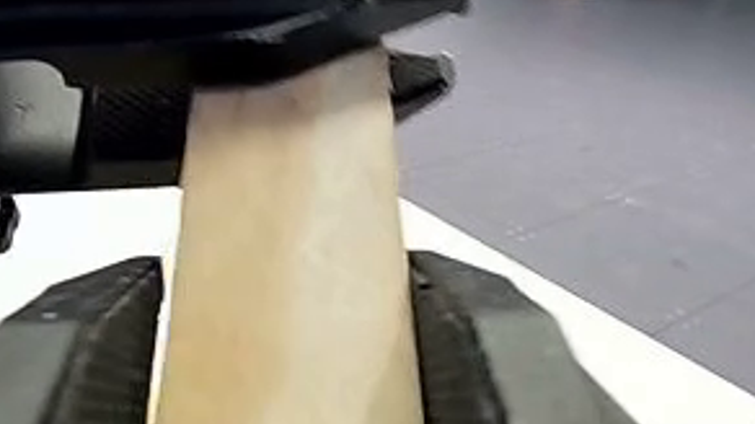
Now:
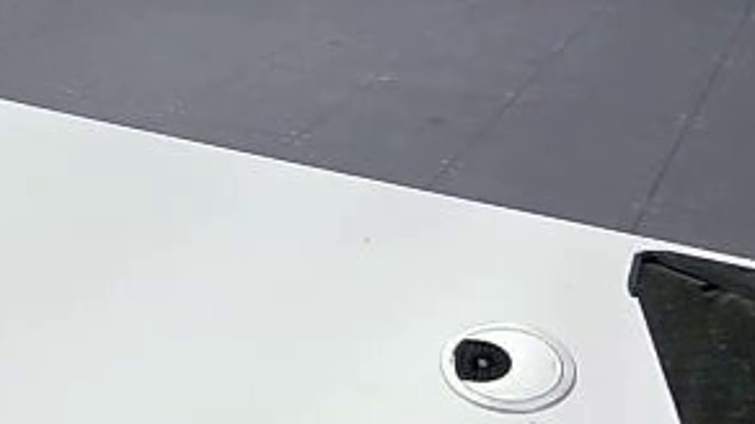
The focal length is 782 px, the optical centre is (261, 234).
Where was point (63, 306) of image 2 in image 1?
hidden
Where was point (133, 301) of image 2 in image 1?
out of view
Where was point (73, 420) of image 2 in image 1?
out of view
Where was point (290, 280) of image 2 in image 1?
out of view
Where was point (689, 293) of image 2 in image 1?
on the gripper
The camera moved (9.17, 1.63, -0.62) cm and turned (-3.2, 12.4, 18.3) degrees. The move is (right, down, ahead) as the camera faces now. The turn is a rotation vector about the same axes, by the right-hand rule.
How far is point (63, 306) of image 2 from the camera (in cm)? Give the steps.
Same point in image 1: hidden, so can't triangulate
Estimated depth ≈ 43.3 cm
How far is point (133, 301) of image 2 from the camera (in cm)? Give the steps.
Same point in image 1: out of view, so can't triangulate
Estimated depth ≈ 42.9 cm
